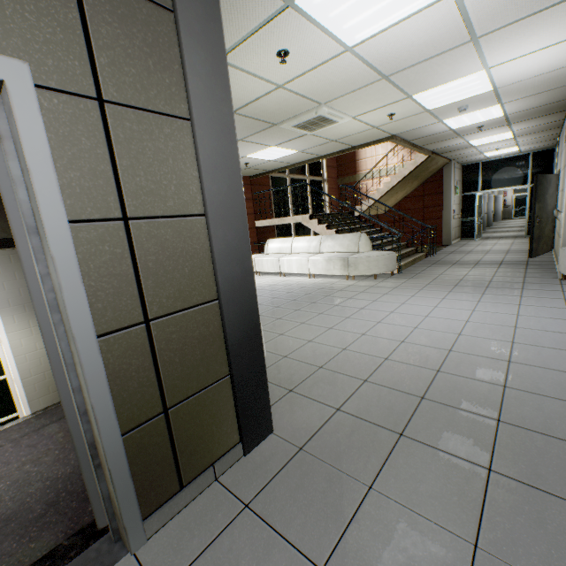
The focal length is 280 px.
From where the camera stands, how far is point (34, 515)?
5.44 feet

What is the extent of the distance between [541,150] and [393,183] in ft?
20.0

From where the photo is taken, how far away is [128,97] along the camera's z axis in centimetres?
129

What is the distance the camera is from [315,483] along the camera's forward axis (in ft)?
5.49

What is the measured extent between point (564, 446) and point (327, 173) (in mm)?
13355

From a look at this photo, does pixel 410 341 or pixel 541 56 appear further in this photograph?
pixel 541 56

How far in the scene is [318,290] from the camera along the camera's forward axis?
6.34 meters

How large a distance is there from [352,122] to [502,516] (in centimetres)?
585

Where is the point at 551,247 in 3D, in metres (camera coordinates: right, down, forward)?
(7.46, -1.00, 7.86)

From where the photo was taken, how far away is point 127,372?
1.36m

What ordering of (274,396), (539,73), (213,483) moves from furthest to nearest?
(539,73)
(274,396)
(213,483)

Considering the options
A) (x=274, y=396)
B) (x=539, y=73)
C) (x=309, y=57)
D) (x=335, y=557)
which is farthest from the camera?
(x=539, y=73)

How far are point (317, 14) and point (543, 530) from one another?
3.83 metres

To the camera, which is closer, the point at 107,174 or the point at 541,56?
the point at 107,174

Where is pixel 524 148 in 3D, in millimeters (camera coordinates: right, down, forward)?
(8620, -4807, 10086)

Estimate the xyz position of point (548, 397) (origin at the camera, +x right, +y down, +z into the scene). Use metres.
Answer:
(2.05, 0.88, 2.18)

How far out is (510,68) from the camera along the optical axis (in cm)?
391

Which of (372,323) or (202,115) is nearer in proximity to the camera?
(202,115)

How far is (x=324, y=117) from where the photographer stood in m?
4.84

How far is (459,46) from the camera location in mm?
3252

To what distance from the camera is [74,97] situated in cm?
115

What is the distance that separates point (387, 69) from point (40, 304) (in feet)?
14.3

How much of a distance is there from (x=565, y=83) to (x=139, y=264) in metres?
7.02
